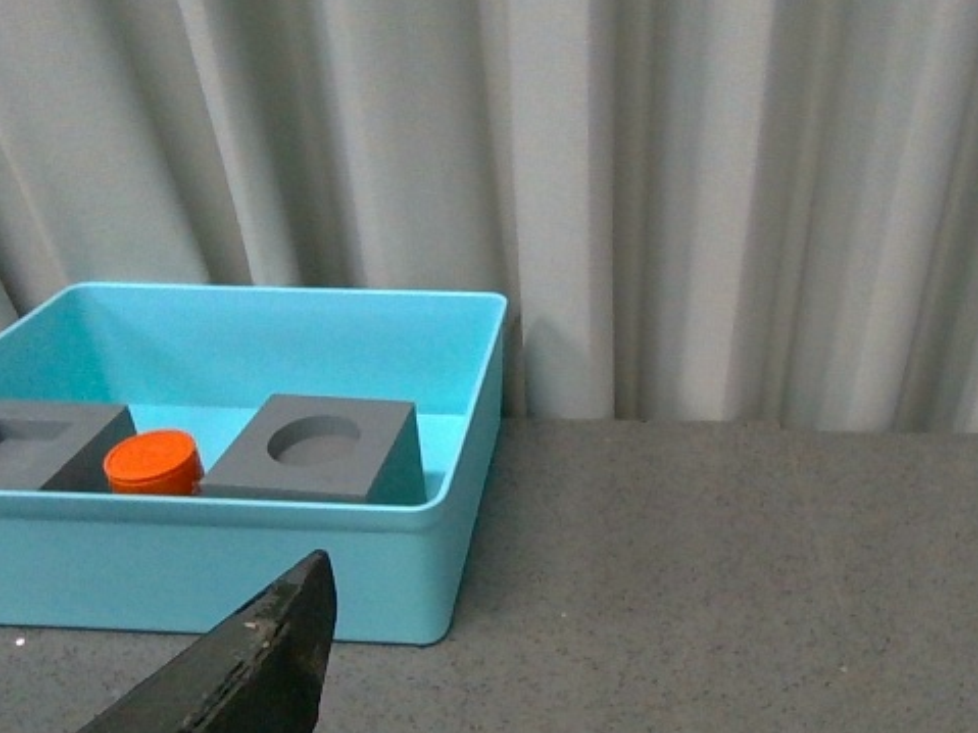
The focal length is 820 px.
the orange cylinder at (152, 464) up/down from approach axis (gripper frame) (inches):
7 down
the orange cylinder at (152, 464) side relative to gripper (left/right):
left
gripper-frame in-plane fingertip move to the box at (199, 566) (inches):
8 left, 8 down
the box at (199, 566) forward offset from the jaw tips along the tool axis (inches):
9
